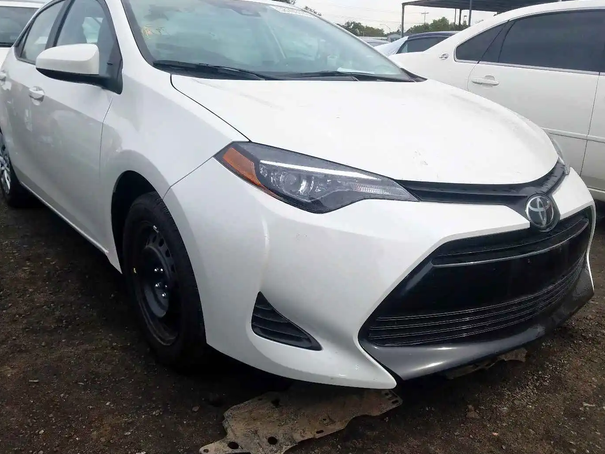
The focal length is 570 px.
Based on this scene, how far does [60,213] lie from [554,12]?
3.54 meters

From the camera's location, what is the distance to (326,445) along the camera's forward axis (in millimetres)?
1836

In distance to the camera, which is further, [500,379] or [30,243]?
[30,243]

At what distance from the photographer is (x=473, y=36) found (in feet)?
14.7

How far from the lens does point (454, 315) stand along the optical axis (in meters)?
1.74

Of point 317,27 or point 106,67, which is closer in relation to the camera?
point 106,67

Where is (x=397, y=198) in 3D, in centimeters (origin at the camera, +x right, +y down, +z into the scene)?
(28, -8, 167)

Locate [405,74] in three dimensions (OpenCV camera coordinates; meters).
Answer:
(0.55, -0.81, 3.03)

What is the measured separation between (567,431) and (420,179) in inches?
39.5

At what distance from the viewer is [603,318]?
267cm

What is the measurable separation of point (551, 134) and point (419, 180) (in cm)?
264

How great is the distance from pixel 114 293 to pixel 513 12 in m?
3.50

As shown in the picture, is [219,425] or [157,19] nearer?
[219,425]

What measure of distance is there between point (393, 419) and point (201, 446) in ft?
2.14

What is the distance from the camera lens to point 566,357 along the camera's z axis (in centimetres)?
234

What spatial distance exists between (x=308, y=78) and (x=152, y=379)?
138 cm

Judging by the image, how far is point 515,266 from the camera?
68.7 inches

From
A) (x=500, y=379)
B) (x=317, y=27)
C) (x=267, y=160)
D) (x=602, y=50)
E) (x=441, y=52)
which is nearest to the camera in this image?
(x=267, y=160)

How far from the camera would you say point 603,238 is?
12.4 feet

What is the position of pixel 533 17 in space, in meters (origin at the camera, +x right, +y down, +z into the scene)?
(1.69, -1.54, 4.17)

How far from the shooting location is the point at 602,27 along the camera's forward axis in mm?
3773

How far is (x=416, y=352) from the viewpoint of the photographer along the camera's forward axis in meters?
1.73

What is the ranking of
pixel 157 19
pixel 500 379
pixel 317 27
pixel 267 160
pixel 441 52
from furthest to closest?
pixel 441 52, pixel 317 27, pixel 157 19, pixel 500 379, pixel 267 160
